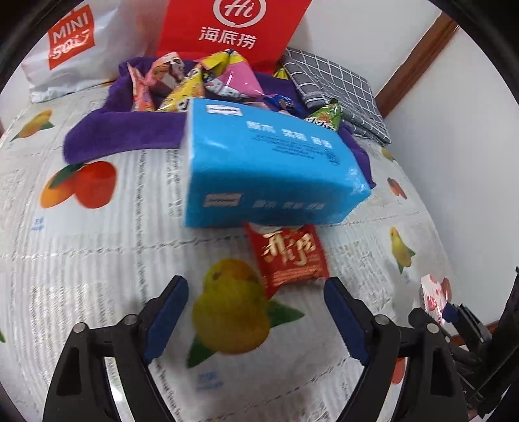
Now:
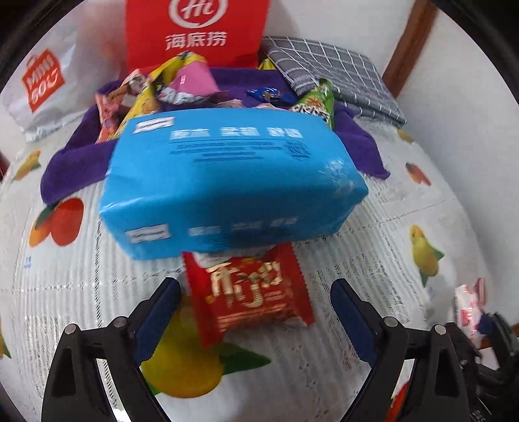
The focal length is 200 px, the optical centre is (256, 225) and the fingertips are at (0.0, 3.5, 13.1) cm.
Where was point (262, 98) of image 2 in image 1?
[278, 104]
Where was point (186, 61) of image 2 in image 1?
[233, 59]
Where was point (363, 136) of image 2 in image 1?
[360, 151]
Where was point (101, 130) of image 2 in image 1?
[135, 101]
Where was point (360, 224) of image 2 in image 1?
[355, 219]
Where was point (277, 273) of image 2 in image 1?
[313, 242]
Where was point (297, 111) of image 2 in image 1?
[310, 122]
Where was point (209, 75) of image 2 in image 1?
[254, 77]
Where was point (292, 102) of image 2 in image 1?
[302, 112]
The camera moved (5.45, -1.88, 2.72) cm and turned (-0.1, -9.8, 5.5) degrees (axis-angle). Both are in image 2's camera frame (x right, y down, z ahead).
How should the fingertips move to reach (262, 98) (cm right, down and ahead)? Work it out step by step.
Match in image 1: (278, 104)
Lens distortion: large, but it has little effect on this depth
Without the rotation = (278, 104) rotated by (0.1, 9.8, -5.5) degrees = (301, 97)
Parallax in x = 301 - 262 = 39 px
Pixels from centre = 301 - 256 = 45 px
Depth = (focal length * move right - pixels from centre * move ahead) / parallax = (200 * 5.45 - 45 * 2.72) / 39 = (1090 - 122.4) / 39 = 967.6 / 39 = 24.8 cm
Right of the camera: about 1.0 cm
Down from the camera: about -18.4 cm
From the fingertips = (right, down, depth) - fingertips = (1.0, -18.4, 24.8) - (0.0, 3.5, 13.1) = (1.0, -21.9, 11.7) cm
If I closed now, would that point be between the fingertips? no
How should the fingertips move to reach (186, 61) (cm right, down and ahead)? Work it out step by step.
Match in image 1: (233, 59)
Lens distortion: too large to triangulate
Depth: about 13.7 cm
Right of the camera: about -6.8 cm
Down from the camera: about -15.9 cm
From the fingertips = (right, down, depth) - fingertips = (-6.8, -15.9, 13.7) - (0.0, 3.5, 13.1) = (-6.8, -19.4, 0.6) cm
If I closed now, would that point be between the fingertips? no
